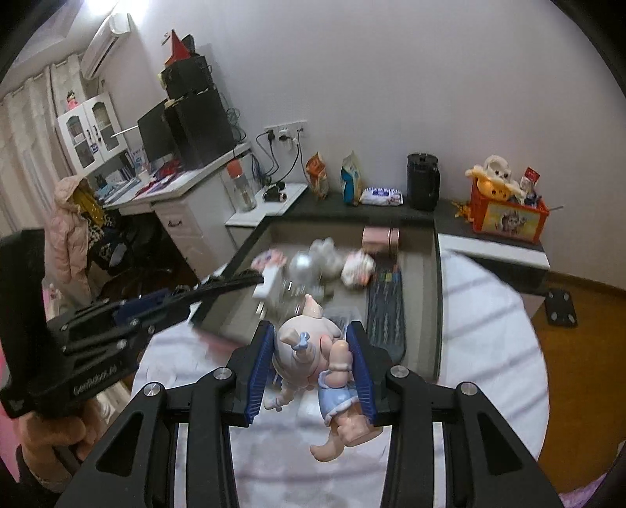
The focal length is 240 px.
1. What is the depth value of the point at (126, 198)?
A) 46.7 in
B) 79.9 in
A
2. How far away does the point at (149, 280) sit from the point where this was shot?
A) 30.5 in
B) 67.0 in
B
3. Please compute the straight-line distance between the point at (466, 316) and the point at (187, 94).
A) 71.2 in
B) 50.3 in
B
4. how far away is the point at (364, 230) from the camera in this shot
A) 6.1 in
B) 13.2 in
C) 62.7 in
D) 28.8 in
B
